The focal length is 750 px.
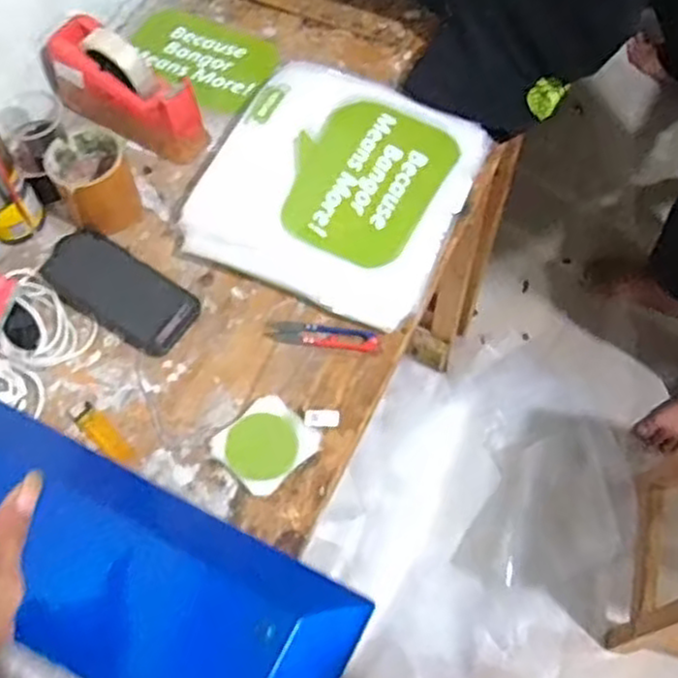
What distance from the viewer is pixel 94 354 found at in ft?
2.569

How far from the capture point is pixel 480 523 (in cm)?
137.3

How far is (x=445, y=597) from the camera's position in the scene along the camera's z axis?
1317 millimetres

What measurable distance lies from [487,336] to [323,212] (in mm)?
794

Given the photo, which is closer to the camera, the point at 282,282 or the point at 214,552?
the point at 214,552

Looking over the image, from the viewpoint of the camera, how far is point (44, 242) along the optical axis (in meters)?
0.842

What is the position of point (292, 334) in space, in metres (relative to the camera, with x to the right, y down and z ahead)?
(-0.050, -0.003, 0.782)

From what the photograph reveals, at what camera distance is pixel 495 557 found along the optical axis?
53.05 inches

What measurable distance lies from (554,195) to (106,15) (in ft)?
3.834

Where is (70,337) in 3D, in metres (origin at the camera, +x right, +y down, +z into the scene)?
(-0.285, 0.000, 0.784)

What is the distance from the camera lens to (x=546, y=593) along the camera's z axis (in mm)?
1322

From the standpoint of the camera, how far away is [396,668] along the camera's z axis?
1.285m

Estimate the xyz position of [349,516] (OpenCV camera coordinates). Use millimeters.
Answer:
(16, 323, 1350)

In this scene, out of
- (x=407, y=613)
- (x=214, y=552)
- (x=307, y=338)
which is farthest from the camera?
(x=407, y=613)

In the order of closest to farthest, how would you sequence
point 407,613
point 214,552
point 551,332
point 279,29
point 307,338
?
point 214,552 < point 307,338 < point 279,29 < point 407,613 < point 551,332

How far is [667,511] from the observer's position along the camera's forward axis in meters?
1.306

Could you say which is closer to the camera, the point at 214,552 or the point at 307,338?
the point at 214,552

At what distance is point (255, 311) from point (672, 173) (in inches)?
47.10

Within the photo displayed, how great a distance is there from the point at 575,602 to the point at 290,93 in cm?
97.7

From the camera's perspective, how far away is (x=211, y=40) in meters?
0.972

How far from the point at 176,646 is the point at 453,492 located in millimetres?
947

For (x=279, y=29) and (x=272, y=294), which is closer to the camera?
(x=272, y=294)

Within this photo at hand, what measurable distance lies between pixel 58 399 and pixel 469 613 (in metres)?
0.861
